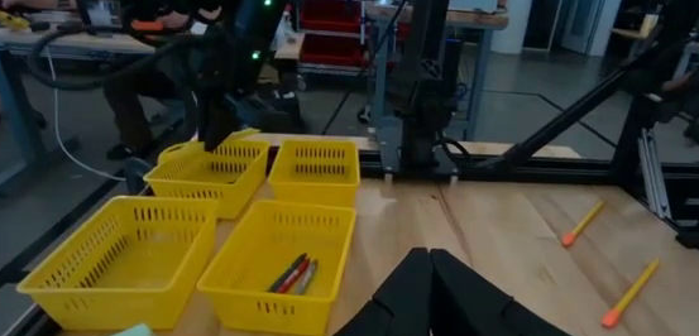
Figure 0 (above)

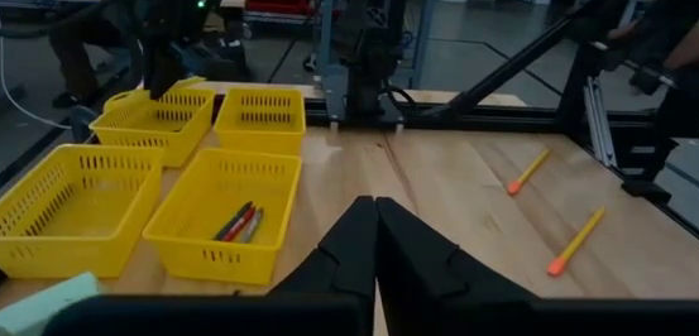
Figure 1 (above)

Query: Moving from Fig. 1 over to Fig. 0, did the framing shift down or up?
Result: up
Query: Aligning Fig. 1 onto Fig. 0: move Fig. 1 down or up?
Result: down
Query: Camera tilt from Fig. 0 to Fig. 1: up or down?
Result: down
